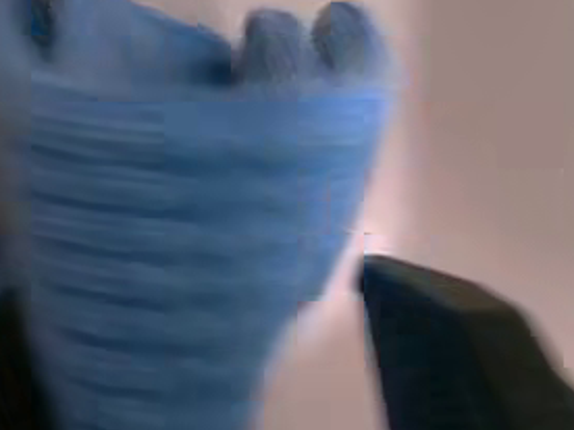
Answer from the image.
Quick one: depth of the point at (x=296, y=244)?
7.0 cm

Quick one: depth of the point at (x=331, y=156)?
7.1 cm

Is the point at (x=88, y=227) out past 10 cm from the camera?
no

How long would a straight line from the point at (x=485, y=320) to the point at (x=290, y=237) be?
2.0 cm

From the viewpoint of this shot, is the point at (x=485, y=320) under 10 cm away?
yes

